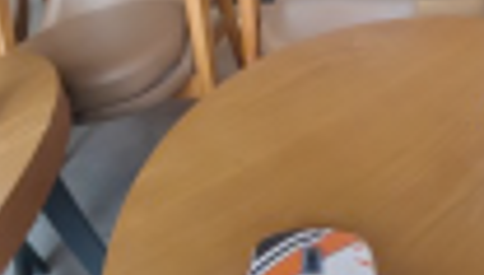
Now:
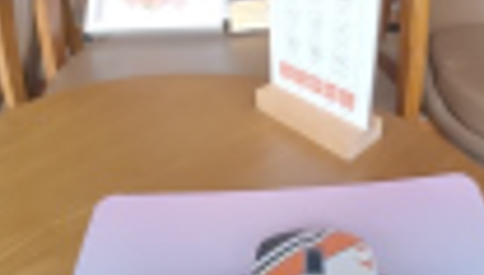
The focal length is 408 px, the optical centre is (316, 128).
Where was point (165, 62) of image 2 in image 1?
[378, 14]
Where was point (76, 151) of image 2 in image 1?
[430, 66]
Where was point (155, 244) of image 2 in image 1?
out of view
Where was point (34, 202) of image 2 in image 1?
[427, 101]
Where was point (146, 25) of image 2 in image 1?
out of view
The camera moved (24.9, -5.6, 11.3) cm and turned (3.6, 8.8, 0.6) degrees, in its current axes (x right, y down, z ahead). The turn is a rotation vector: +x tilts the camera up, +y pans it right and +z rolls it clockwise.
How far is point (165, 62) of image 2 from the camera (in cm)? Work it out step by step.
In image 1: (378, 14)
Lens distortion: too large to triangulate
Estimated depth ≈ 63.5 cm
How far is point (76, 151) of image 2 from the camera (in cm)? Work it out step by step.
In image 1: (430, 66)
Lens distortion: too large to triangulate
Estimated depth ≈ 29.3 cm
